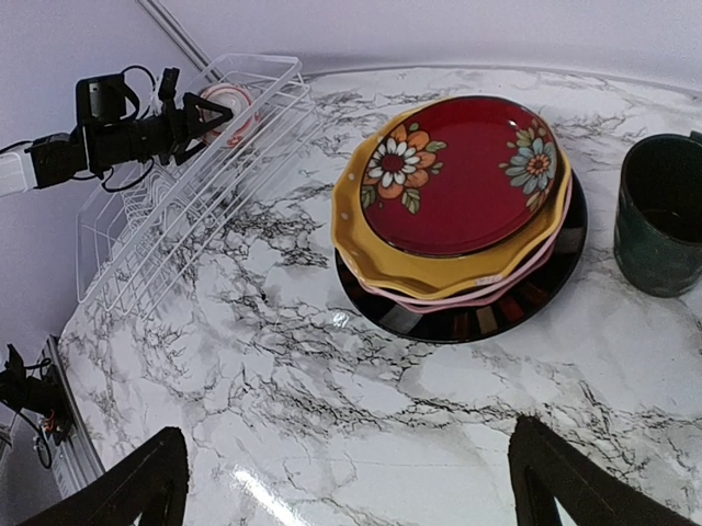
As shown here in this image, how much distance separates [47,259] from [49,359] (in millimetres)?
216

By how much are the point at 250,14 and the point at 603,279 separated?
2.243 ft

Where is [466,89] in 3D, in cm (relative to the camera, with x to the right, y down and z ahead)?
(15.3, -21.0, 41.7)

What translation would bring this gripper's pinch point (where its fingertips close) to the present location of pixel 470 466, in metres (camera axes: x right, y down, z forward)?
(0.087, 0.092, 0.133)

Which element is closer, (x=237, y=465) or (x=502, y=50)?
(x=237, y=465)

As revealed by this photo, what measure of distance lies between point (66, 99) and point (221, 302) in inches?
23.76

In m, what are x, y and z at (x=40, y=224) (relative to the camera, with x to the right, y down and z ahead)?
(-0.637, -0.076, 0.618)

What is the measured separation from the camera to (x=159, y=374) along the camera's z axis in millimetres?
424

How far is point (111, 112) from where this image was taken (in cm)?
38.6

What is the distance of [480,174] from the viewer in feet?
0.88

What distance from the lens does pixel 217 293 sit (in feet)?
1.45

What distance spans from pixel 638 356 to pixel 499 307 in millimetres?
113

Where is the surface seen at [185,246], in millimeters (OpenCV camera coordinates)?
(-235, -21, 536)

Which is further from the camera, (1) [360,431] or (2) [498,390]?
(1) [360,431]

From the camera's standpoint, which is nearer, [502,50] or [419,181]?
[419,181]

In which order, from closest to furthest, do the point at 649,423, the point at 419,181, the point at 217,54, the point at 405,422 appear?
the point at 649,423 → the point at 405,422 → the point at 419,181 → the point at 217,54

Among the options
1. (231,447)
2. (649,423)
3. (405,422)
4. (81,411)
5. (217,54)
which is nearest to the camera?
(649,423)

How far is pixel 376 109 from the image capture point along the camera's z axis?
0.48 meters

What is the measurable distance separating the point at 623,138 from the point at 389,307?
0.28m

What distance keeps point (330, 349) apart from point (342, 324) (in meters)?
0.02

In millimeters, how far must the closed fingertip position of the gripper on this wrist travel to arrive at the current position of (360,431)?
203

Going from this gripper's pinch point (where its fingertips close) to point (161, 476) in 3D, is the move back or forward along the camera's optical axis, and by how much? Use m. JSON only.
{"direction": "back", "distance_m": 0.017}

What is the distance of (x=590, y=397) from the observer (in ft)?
0.69

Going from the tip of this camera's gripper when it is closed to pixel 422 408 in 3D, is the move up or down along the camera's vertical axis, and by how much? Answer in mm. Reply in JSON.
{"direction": "down", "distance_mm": 60}

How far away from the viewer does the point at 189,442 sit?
1.145 ft

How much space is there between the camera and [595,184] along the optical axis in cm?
28.0

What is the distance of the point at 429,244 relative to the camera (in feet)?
0.83
